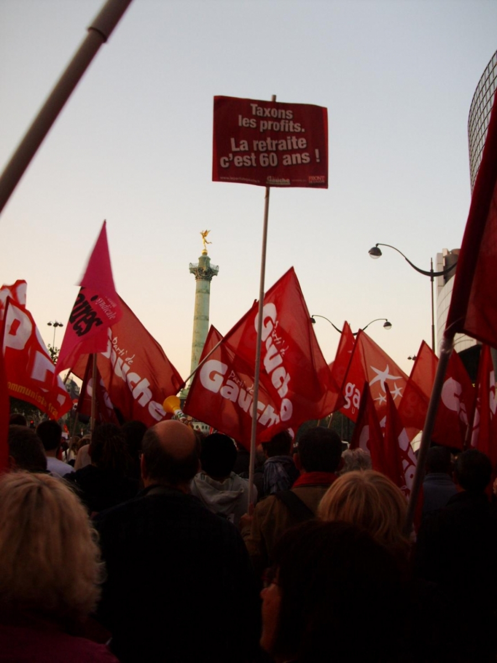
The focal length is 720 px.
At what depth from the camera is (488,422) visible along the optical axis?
6430 mm

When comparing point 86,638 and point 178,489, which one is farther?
point 178,489

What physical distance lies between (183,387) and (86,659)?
24.6 ft

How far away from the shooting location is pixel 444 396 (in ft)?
30.7

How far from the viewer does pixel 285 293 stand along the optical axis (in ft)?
24.6

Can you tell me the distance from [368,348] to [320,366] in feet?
10.8

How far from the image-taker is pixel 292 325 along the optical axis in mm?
7316

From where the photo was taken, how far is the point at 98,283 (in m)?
7.96

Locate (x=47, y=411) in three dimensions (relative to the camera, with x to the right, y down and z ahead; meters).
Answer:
(-2.16, 0.86, 7.75)

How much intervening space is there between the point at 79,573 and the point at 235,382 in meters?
5.35

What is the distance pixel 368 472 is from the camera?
2.91 m

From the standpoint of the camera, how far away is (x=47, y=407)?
7.82 m

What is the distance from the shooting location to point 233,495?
4523mm

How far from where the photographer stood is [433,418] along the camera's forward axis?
261 cm

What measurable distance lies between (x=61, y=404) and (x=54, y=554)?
20.9 ft

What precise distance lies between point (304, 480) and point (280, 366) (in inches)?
126

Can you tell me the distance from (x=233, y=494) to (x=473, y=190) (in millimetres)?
2519

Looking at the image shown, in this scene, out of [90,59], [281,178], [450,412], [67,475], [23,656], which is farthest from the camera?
[450,412]

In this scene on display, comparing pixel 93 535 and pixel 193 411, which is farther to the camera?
pixel 193 411

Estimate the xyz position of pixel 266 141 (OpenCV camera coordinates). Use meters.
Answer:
(0.17, -1.80, 6.81)

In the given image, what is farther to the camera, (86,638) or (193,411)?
(193,411)

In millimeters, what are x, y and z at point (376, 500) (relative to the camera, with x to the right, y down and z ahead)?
(475, 630, 2682)

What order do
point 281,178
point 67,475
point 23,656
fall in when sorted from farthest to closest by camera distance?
point 281,178, point 67,475, point 23,656
